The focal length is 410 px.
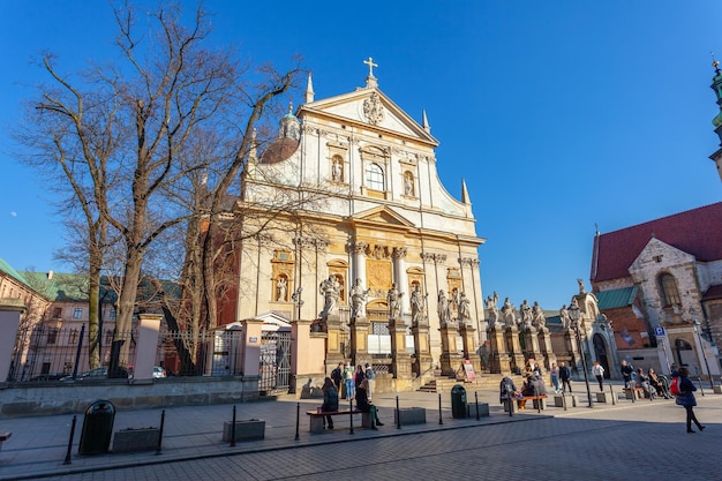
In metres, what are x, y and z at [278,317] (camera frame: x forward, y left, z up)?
(21.22, 4.32, -4.05)

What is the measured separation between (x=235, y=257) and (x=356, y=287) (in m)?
11.3

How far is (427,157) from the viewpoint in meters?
36.2

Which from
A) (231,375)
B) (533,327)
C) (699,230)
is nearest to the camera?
(231,375)

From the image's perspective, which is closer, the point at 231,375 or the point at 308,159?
the point at 231,375

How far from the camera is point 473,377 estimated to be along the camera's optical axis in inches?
736

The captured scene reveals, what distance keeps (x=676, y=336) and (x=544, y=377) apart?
13.1 metres

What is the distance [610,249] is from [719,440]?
41842 millimetres

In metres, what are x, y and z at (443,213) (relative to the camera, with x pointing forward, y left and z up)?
(34.66, -7.06, 2.27)

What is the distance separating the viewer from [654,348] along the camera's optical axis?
2991 centimetres

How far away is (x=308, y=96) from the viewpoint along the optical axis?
33.7 metres

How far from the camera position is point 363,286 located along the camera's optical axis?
2891 cm

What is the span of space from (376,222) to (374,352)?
420 inches

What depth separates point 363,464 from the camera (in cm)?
646

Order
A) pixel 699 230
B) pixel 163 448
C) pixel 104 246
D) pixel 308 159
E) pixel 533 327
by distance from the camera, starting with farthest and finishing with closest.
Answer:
1. pixel 699 230
2. pixel 308 159
3. pixel 533 327
4. pixel 104 246
5. pixel 163 448

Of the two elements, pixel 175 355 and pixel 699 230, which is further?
pixel 699 230

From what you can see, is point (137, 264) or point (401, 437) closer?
point (401, 437)

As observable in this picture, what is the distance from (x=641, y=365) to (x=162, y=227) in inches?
1328

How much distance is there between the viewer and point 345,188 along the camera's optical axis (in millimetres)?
31344

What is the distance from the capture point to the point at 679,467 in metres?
5.89

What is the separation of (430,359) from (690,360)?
21.7 metres

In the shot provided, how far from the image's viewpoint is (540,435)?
28.8 feet

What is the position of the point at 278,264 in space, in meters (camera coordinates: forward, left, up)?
(27.30, 5.56, -1.63)
